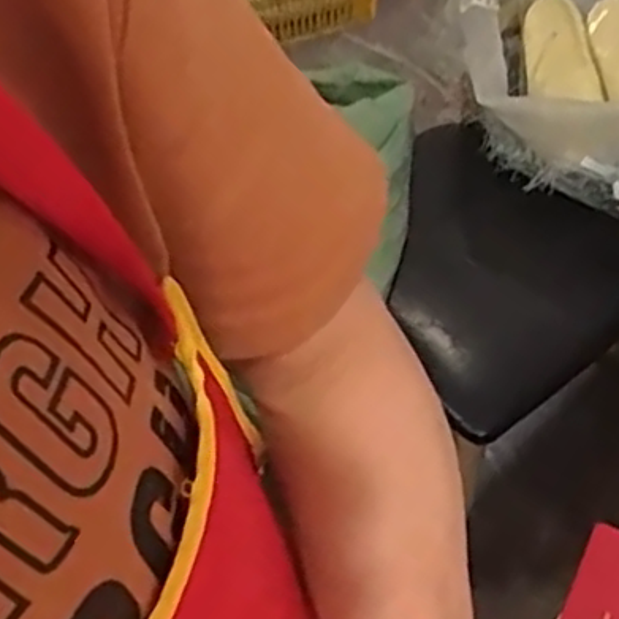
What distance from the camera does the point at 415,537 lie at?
0.314 meters

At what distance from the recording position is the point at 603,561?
44.7 cm

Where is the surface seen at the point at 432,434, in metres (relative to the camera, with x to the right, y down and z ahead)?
(0.046, 0.046, 0.329)

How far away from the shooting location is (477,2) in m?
1.207

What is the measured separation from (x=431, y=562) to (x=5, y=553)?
18.4 centimetres

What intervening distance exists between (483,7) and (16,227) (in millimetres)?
1126

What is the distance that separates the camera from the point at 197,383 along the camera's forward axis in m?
0.214

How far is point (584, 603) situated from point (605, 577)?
0.062ft

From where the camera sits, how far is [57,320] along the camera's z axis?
18.4 cm

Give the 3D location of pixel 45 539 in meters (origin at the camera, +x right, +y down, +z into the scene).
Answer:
(-0.045, 0.040, 0.164)

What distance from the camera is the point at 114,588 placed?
0.569ft

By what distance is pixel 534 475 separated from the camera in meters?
1.807

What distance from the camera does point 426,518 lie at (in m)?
0.317

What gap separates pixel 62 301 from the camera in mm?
187

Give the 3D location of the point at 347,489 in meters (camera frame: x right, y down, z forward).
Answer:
(0.014, 0.065, 0.323)
